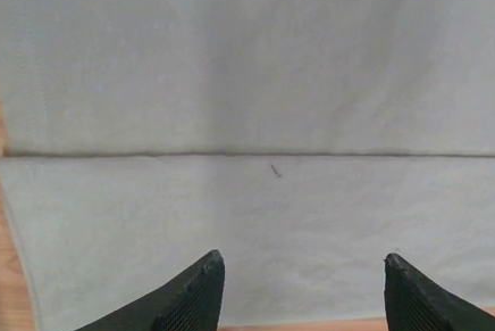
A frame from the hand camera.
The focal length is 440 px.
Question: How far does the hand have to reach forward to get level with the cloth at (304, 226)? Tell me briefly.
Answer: About 0.085 metres, forward only.

